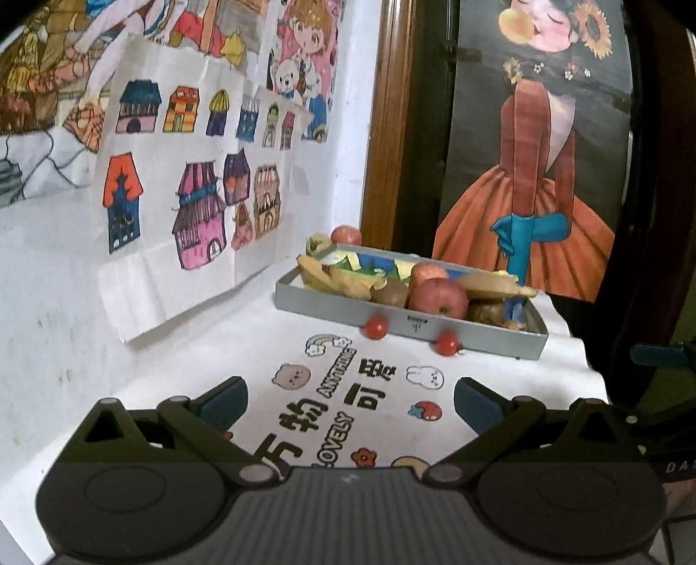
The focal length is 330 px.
Question: Next, the distance between the grey tray at x=331, y=307 and the red apple at x=437, y=298. I need it in m. No need to be exact.
Answer: 0.13

Question: Next, the distance between the surface at x=264, y=67 and the surface at x=373, y=215. I need it in m. No need to be exact.
Answer: 0.43

Question: Next, the distance between the girl at x=535, y=152 and the kiwi at x=387, y=294. I need it in m. No need to be exact.
Answer: 0.72

Question: Next, the distance between the surface at x=376, y=26 and the greenish fruit at x=316, y=241. I need it in m. No need to be exact.
Answer: 0.54

Question: Next, the distance between the surface at x=502, y=292 and the surface at x=252, y=60. I need it in m. No need to be exact.
Answer: 0.42

Question: Next, the distance between the surface at x=112, y=309 and the surface at x=217, y=445. I need it in m. No need to be exact.
Answer: 0.22

Question: Which has the lower depth value, the greenish fruit at x=316, y=241 or the girl at x=535, y=152?
Answer: greenish fruit

